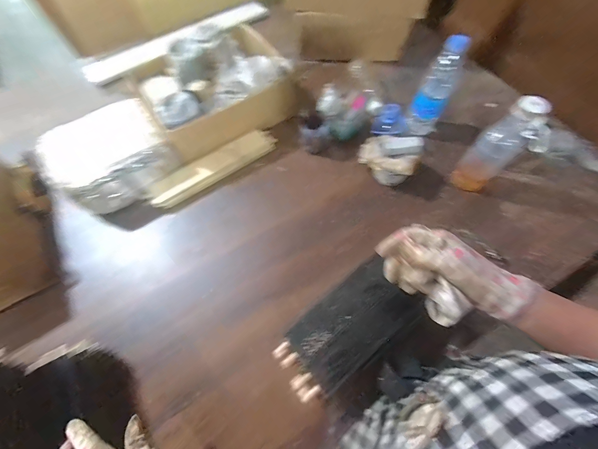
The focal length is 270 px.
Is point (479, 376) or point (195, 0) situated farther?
point (195, 0)

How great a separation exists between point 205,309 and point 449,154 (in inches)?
26.02

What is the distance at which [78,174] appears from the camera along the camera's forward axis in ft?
1.782

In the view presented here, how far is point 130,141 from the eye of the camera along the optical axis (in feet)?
1.957

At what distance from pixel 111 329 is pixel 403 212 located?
0.613 m

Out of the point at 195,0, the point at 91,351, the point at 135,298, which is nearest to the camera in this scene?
the point at 91,351

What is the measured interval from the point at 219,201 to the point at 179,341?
0.303 meters

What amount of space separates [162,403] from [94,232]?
1.215ft

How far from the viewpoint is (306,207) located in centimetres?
62.6

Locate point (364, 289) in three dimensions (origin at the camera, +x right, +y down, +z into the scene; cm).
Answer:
(10.4, 10.3, 42.7)

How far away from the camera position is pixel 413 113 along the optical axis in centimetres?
63.1

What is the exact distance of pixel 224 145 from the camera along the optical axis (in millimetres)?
627

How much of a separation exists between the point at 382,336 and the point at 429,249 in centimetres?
16.2

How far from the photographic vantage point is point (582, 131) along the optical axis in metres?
0.777

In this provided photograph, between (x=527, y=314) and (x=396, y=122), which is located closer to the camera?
(x=527, y=314)

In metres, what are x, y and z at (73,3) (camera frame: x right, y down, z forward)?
(-0.827, -0.811, 0.990)

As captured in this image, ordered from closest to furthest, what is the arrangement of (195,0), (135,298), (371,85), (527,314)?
(527,314), (135,298), (371,85), (195,0)

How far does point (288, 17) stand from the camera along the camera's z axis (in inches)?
33.12

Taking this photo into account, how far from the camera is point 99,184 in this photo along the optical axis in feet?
1.794

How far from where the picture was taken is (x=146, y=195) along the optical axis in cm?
59.4

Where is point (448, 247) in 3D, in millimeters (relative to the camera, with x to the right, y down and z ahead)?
(176, 27, 317)

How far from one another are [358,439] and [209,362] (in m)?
0.277
